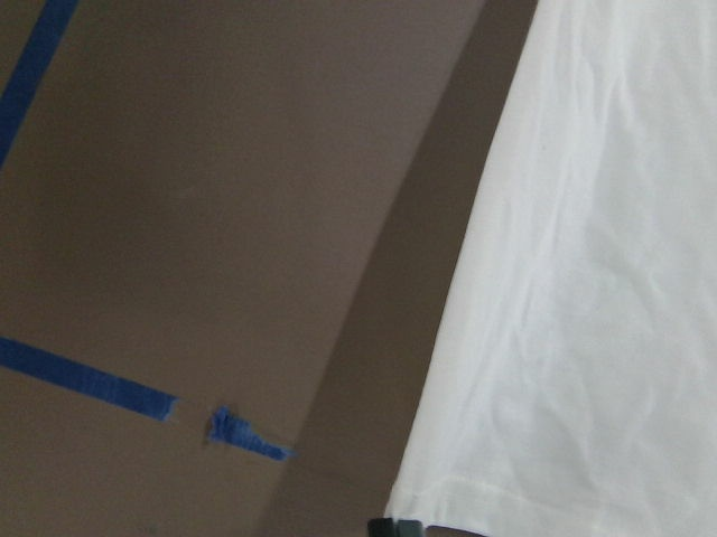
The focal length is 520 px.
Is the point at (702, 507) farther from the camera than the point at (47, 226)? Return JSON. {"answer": true}
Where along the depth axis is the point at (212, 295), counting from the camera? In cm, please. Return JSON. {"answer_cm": 20}
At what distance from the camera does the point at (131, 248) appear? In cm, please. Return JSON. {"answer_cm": 19}
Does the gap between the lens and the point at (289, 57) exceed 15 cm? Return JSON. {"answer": true}
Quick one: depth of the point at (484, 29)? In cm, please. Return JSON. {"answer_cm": 22}
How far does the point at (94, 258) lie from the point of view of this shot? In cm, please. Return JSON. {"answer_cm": 19}
